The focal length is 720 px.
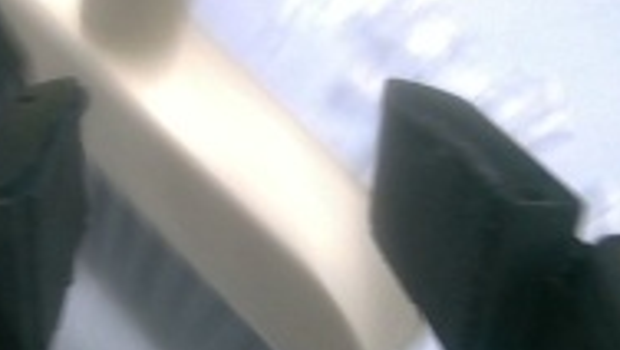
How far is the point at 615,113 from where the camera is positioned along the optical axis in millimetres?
401

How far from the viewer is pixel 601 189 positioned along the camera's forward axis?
0.364 m

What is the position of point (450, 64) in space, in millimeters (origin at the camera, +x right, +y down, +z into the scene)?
(70, -58, 387)

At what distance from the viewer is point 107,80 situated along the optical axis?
13.3 centimetres

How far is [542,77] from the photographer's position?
15.78 inches

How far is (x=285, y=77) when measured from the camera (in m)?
0.344

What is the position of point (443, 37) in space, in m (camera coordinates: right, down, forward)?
(0.069, -0.074, 0.397)

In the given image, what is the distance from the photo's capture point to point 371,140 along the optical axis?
0.338 meters

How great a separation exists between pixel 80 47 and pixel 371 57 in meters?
0.250

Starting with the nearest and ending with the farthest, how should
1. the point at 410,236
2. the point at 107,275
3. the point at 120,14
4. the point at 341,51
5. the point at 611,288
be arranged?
the point at 611,288 < the point at 410,236 < the point at 120,14 < the point at 107,275 < the point at 341,51

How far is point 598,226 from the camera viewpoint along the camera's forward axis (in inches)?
13.73

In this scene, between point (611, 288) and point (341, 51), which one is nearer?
point (611, 288)

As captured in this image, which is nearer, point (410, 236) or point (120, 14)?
point (410, 236)

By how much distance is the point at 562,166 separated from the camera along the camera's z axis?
1.198 feet

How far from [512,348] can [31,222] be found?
54mm

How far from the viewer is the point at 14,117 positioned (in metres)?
0.086

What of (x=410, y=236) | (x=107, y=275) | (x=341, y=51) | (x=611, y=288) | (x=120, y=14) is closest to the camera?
(x=611, y=288)

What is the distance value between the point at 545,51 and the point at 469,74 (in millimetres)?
57

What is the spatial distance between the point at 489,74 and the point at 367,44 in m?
0.065

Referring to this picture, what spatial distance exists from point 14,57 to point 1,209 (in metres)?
0.089

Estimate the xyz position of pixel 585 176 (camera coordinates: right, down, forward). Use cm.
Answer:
(12.6, 0.0, 36.6)

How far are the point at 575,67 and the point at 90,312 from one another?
0.964ft
